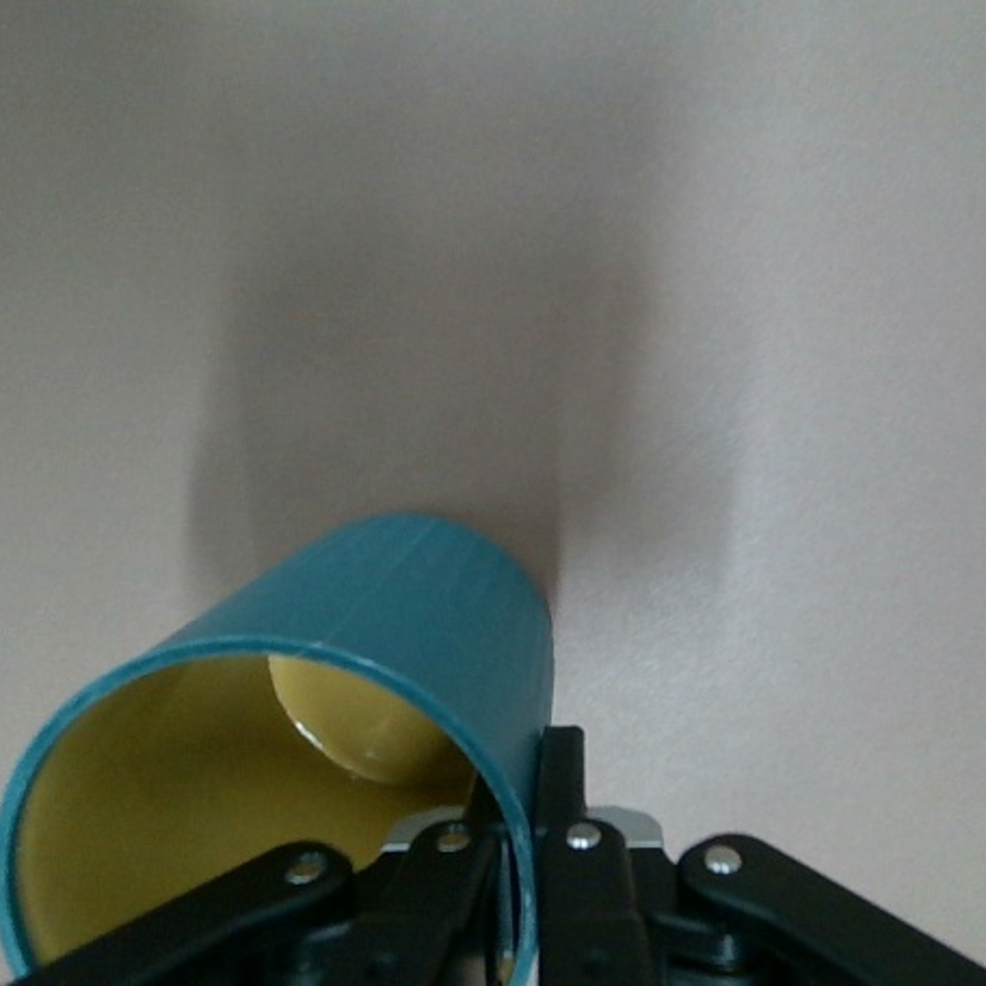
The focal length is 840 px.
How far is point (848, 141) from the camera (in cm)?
19.9
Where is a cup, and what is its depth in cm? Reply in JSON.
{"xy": [308, 727], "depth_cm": 20.2}
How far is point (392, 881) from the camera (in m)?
0.110
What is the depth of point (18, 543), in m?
0.208
